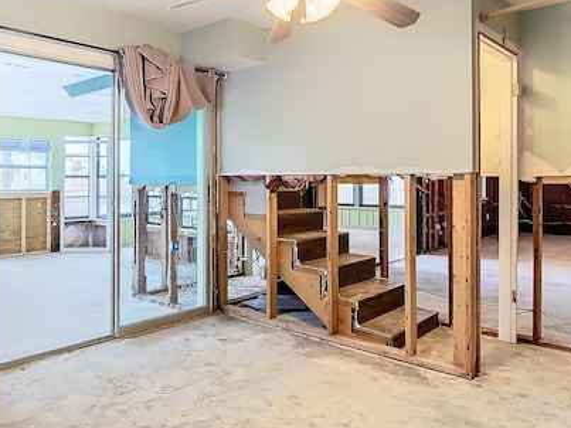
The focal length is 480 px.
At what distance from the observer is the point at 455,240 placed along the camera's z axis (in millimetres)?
3189

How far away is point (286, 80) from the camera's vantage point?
4.01 m

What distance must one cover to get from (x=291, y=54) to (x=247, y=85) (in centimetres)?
55

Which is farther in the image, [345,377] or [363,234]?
[363,234]

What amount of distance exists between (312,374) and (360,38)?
2401mm

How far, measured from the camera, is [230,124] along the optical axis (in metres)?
4.44

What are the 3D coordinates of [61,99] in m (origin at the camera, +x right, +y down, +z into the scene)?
(-3.45, -1.76, 7.06)

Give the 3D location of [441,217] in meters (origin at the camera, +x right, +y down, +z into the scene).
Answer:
(3.03, 0.05, 9.47)

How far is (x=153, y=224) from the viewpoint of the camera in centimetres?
733

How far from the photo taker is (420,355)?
3.44 metres

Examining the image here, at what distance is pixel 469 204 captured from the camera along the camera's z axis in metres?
3.07

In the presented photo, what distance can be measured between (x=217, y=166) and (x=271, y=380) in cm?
220

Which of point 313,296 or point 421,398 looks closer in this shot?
point 421,398

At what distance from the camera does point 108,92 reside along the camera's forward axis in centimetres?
645

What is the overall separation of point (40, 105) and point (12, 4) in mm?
4915

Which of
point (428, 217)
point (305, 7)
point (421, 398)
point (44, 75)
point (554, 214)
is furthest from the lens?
point (554, 214)

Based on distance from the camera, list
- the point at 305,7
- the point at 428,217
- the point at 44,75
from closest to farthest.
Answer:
1. the point at 305,7
2. the point at 44,75
3. the point at 428,217

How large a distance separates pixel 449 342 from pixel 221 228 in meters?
2.20

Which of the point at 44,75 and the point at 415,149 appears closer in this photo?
the point at 415,149

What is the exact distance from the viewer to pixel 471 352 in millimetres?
3115

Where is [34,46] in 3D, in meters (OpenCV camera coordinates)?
(-1.75, -1.17, 3.17)

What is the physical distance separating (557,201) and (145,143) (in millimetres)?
10564

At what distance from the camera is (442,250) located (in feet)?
29.9
